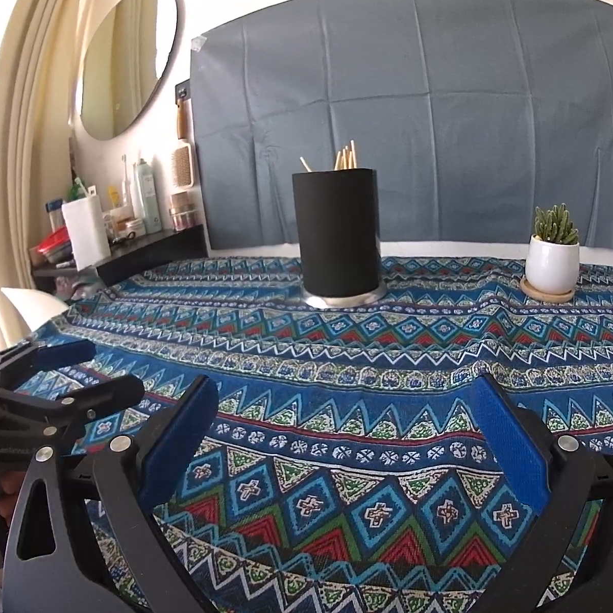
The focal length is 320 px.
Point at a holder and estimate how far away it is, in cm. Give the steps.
Position in the image: (336, 236)
Edge pixels: (299, 242), (377, 235)
Apparent size = sqrt((377 - 299)^2 + (242 - 235)^2) = 78 px
Actual size: about 9.6 cm
Depth = focal length * actual size / apparent size = 320 * 9.6 / 78 = 39.4 cm
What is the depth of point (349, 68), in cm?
53.4
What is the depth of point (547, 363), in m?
0.23
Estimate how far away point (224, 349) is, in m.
0.30
